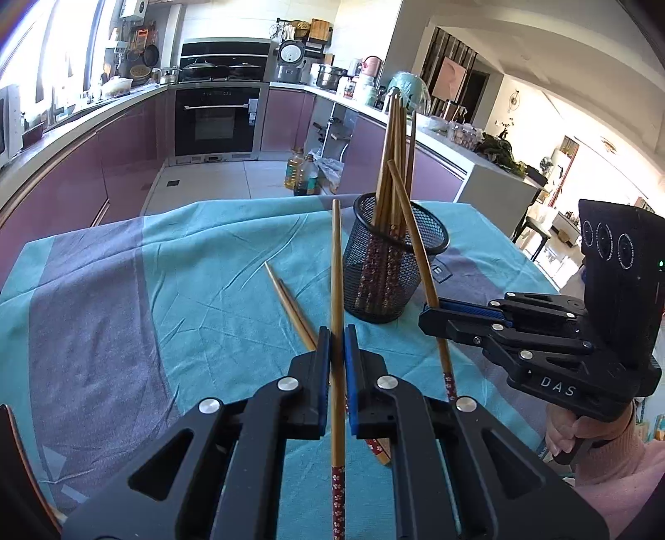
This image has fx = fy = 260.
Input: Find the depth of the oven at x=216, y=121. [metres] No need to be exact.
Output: approximately 1.9m
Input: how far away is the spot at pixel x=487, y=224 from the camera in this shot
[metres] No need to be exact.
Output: approximately 0.5m
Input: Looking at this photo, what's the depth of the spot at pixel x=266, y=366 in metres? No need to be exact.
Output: approximately 0.2m
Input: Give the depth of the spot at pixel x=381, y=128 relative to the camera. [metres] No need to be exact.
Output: approximately 1.1m
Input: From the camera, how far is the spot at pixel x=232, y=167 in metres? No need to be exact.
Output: approximately 2.1m
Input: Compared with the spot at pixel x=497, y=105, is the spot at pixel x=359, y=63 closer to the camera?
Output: yes
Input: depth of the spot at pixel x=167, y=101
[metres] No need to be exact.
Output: approximately 1.5m
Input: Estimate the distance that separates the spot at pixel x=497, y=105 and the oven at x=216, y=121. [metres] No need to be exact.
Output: approximately 4.6m
